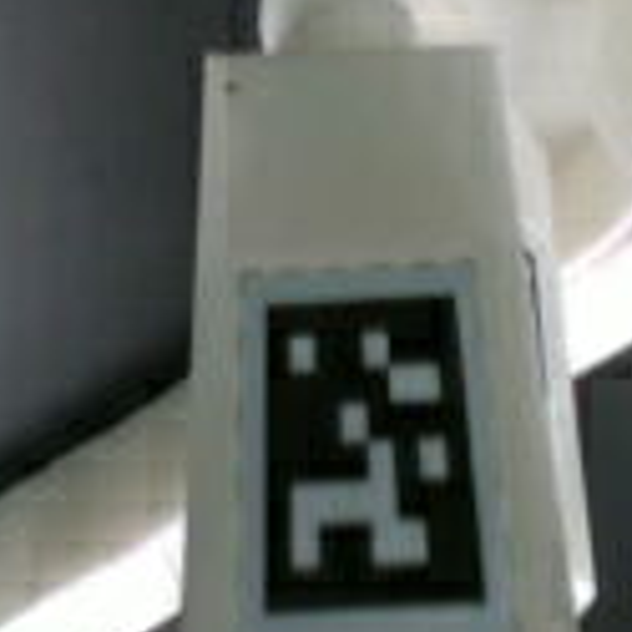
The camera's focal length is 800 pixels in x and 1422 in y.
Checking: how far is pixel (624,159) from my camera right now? Depth: 18 cm.
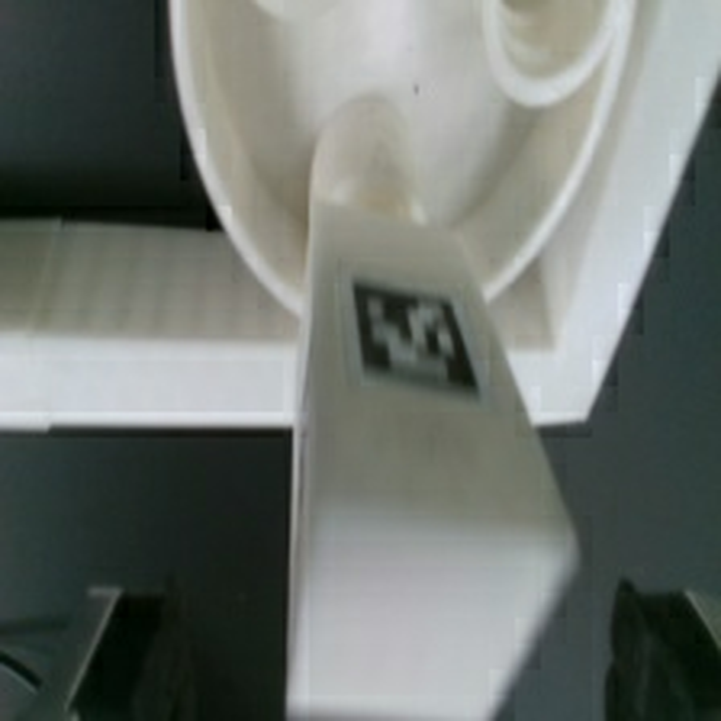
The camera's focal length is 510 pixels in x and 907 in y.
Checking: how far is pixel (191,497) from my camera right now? Depth: 22 cm.
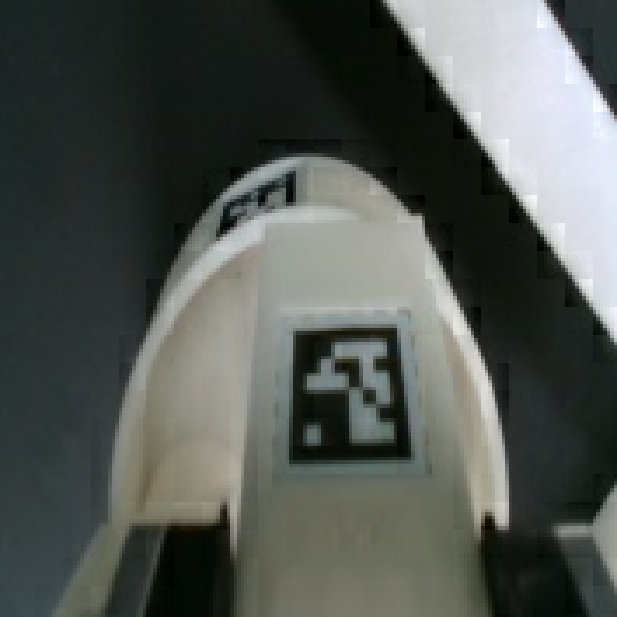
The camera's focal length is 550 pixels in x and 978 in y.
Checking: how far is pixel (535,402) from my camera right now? Depth: 17 cm.
